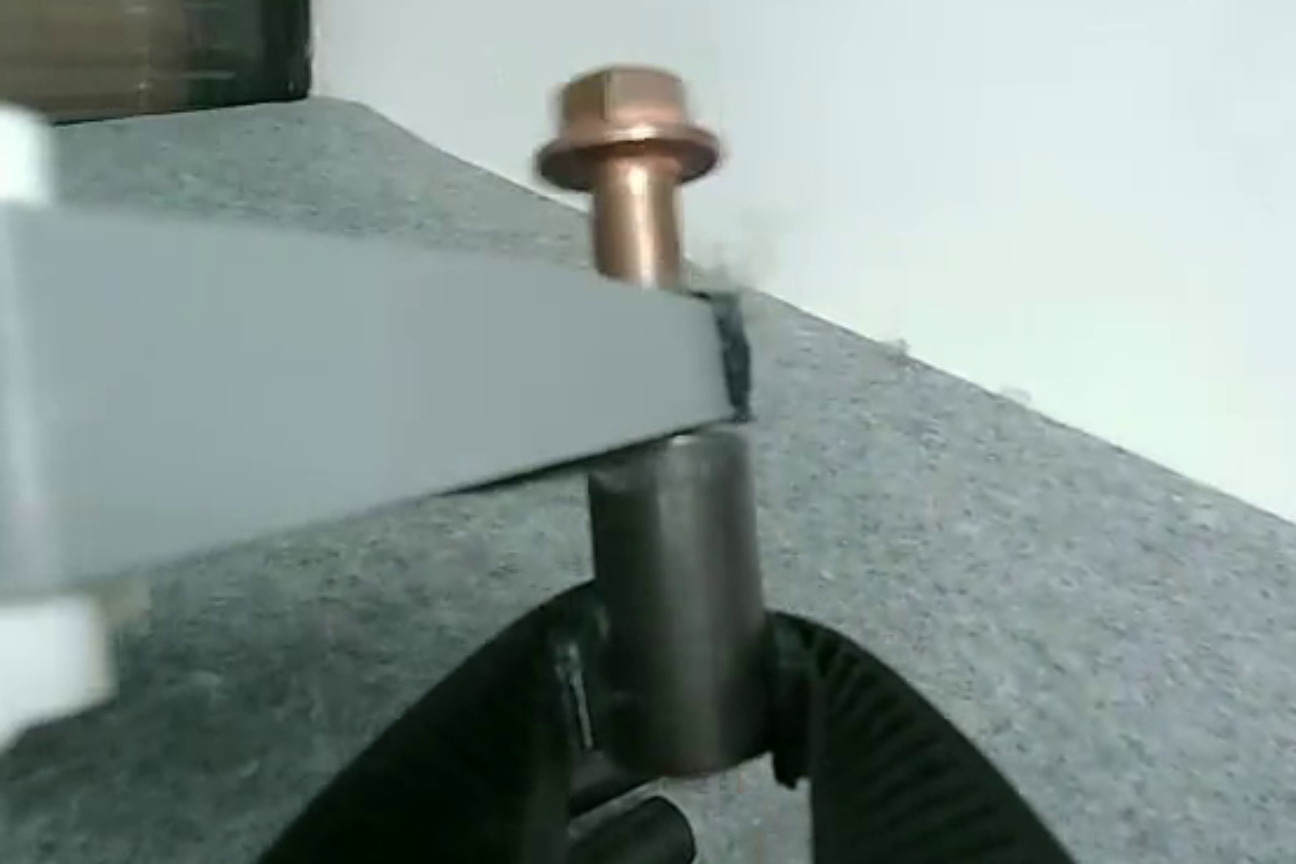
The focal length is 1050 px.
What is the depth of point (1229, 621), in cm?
37.4
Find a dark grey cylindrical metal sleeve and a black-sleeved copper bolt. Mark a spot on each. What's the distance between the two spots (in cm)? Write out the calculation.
Dark grey cylindrical metal sleeve: at (669, 502), depth ≈ 10.7 cm
Black-sleeved copper bolt: at (629, 144), depth ≈ 11.6 cm
Offset across the image ≈ 3.9 cm
Depth offset = 11.6 − 10.7 = 0.9 cm
Straight-line distance = √(offset across the image² + depth offset²) = √(3.9² + 0.9²) = 4.0 cm
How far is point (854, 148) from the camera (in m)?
0.500
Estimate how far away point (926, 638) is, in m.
0.337
